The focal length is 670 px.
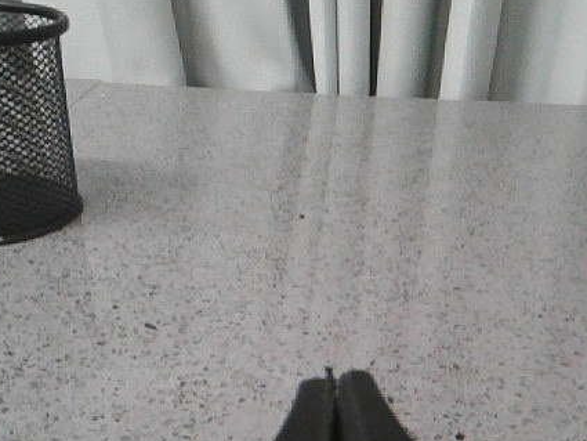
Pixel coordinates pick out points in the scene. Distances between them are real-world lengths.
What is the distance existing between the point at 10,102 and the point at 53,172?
0.04 meters

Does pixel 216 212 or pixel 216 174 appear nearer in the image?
pixel 216 212

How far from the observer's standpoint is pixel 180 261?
31.7 centimetres

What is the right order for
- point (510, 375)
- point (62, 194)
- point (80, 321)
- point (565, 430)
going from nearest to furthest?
1. point (565, 430)
2. point (510, 375)
3. point (80, 321)
4. point (62, 194)

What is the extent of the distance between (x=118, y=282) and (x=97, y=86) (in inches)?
12.80

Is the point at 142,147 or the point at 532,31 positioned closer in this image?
the point at 142,147

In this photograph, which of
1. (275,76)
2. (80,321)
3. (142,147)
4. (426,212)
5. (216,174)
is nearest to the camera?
(80,321)

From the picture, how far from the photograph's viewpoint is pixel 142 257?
1.051 ft

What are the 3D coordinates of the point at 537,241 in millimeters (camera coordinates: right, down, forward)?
(128, 11, 346)

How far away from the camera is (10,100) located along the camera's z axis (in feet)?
1.01

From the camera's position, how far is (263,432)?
0.22 m

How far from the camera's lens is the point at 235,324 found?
272mm

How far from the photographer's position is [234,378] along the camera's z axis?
0.24m

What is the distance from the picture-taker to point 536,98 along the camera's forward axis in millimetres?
629

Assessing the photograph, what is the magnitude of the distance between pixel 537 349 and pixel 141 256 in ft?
0.59

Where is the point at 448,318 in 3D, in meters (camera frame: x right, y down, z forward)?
(0.065, 0.041, 0.278)

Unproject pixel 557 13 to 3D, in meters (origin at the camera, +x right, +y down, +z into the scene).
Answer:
(0.232, -0.182, 0.590)

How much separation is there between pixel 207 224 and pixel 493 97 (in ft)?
1.27

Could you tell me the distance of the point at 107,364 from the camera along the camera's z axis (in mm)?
248

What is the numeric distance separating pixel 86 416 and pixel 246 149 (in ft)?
0.86

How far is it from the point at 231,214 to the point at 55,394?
0.504ft

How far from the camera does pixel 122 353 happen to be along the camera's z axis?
0.833 ft

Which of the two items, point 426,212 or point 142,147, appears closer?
point 426,212
